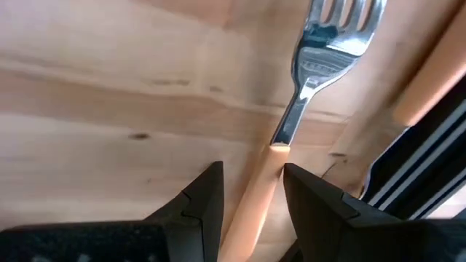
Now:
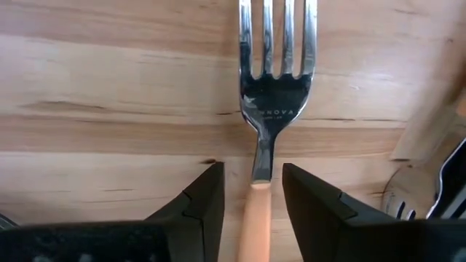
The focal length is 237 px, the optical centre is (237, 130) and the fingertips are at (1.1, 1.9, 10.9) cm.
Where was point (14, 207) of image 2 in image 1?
out of view
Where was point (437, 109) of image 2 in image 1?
[376, 109]
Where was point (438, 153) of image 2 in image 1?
[370, 151]
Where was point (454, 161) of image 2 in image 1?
[382, 160]
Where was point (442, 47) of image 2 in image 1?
[392, 50]
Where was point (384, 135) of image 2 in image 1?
[328, 129]
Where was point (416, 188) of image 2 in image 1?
[347, 182]
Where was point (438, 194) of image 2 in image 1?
[365, 188]
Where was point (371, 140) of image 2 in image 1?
[317, 133]
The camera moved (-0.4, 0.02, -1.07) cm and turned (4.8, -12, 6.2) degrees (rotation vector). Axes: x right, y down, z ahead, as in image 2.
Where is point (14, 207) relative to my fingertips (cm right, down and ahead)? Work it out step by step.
Match in image 1: out of view, so can't triangulate
Estimated depth ≈ 10.2 cm
Right of the camera ≈ -9.8 cm
Down from the camera ≈ 3.4 cm
Offset = (right, down, depth) - fingertips = (-9.8, 3.4, 10.2) - (1.1, 1.9, 10.9) = (-10.9, 1.5, -0.7) cm
Between the fingers? no
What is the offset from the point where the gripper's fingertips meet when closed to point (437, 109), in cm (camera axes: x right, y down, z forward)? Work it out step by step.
Match in image 1: (376, 109)
Lens distortion: small, but there's too little parallax to triangulate reliably
Estimated depth ≈ 10.9 cm
Right of the camera = (x - centre x) * depth / focal length = (437 - 237) * 10.9 / 237 = 9.2 cm
Down from the camera = (y - centre y) * depth / focal length = (109 - 130) * 10.9 / 237 = -1.0 cm
Offset = (right, down, depth) - fingertips = (9.2, -1.0, 10.9) - (1.1, 1.9, 10.9) = (8.1, -2.9, 0.0) cm
Between the fingers? no
